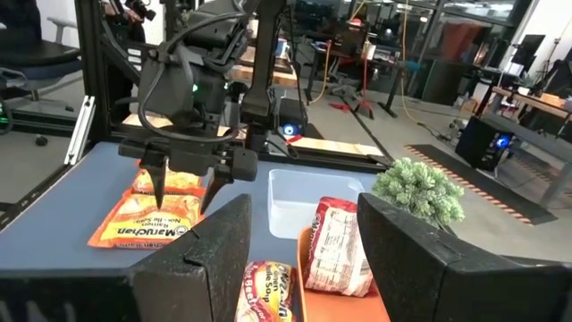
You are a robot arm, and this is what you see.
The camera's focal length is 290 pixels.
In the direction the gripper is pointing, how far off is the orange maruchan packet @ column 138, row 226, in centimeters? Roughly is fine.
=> 26 cm.
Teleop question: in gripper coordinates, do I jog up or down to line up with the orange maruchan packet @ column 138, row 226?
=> Down.
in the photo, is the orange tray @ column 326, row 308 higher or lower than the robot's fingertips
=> Lower.
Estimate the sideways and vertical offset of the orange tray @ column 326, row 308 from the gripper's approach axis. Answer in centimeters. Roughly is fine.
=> 5 cm right, 27 cm down.
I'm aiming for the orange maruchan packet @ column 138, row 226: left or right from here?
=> Left.
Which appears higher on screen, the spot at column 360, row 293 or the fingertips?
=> The fingertips.
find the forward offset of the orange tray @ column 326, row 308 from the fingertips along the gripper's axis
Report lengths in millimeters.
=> 197 mm.
